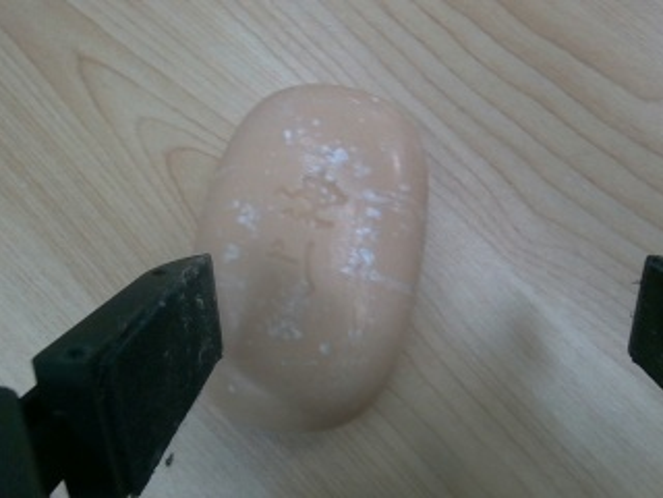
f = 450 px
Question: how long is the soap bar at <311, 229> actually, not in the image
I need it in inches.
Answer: approx. 3.6 inches

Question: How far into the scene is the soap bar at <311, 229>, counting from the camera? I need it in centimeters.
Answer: approx. 11.4 centimeters

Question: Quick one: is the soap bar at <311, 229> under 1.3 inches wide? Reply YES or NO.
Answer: NO

